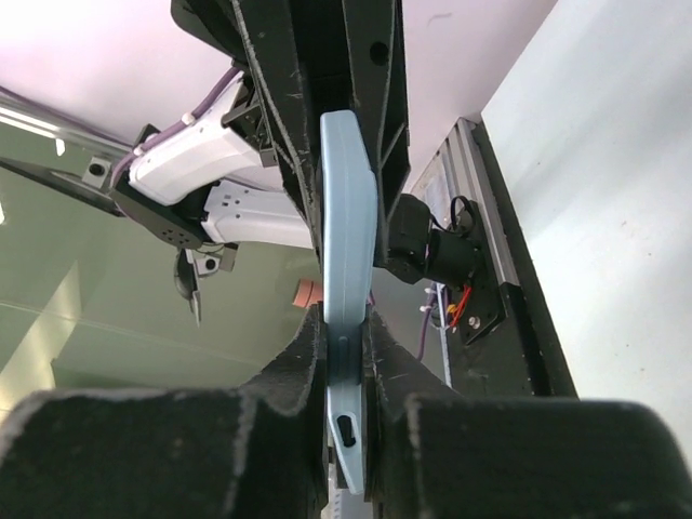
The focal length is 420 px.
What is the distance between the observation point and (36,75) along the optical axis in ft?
2.274

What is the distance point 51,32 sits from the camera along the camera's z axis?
2.082ft

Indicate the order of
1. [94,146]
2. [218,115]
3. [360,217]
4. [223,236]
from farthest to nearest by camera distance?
[94,146], [223,236], [218,115], [360,217]

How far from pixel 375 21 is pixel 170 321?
5.079 feet

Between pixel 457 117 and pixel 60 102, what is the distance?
68.9 centimetres

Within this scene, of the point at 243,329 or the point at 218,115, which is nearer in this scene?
the point at 218,115

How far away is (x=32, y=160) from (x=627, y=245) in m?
0.933

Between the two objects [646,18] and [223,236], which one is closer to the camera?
[646,18]

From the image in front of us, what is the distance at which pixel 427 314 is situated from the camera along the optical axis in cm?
59.7

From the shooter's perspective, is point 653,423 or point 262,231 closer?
point 653,423

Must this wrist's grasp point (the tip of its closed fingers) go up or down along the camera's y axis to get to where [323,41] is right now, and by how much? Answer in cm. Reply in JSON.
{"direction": "up", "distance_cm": 10.7}

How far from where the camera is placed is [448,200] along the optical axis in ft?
2.162

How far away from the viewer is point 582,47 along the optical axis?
0.463 metres

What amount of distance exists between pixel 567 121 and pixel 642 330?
0.251 m

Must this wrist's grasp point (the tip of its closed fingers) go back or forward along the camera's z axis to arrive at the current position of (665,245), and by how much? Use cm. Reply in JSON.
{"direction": "forward", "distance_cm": 15.1}

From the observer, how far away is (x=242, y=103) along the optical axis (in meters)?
0.331

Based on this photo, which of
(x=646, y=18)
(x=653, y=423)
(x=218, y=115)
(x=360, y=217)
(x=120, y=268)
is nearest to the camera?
(x=653, y=423)

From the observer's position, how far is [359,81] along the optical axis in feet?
0.544

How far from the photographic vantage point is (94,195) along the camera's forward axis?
72.5 centimetres

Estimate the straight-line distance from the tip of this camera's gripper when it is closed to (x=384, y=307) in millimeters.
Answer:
646

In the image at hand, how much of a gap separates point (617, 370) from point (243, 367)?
5.060 feet

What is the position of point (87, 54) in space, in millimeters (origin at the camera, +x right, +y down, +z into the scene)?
(-416, -328, 658)

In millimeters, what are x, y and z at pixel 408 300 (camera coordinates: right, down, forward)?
(94, 61, 696)

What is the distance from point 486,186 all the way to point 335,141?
50.2 centimetres

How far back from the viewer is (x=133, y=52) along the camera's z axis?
651mm

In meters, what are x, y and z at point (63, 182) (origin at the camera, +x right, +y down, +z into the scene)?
(-0.480, -0.134, 0.699)

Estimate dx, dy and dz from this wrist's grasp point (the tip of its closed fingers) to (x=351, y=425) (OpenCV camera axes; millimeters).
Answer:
(2, 33, -19)
